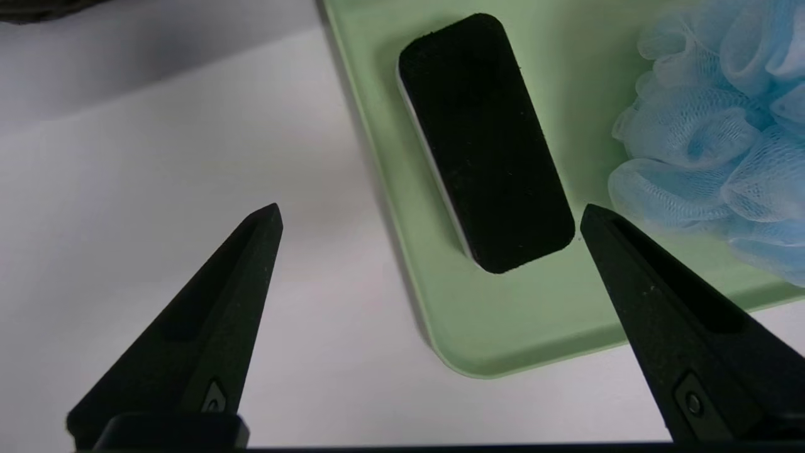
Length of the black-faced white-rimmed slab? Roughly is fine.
About 12 centimeters.
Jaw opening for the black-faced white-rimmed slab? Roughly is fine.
I'd estimate 6 centimeters.
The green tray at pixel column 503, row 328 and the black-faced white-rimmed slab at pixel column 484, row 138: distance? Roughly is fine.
About 12 centimeters.
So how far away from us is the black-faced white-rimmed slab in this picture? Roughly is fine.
Somewhere near 20 centimeters.
